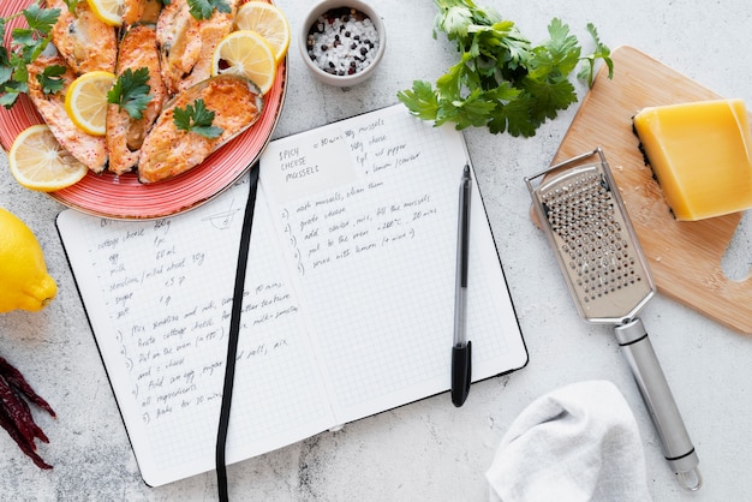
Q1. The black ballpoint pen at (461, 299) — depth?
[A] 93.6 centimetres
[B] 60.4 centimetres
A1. [B]

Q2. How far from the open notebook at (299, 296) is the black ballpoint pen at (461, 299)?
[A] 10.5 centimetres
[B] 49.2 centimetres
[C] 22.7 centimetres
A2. [A]

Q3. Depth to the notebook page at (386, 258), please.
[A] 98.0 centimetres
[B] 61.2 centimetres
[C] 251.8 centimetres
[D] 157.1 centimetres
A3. [B]

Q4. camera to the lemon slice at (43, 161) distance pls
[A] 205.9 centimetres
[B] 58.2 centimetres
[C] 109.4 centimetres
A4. [B]

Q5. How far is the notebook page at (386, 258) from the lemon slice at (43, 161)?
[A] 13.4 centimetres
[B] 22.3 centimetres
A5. [B]

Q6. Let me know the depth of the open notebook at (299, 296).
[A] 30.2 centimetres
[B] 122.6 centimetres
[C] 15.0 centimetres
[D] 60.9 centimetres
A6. [D]

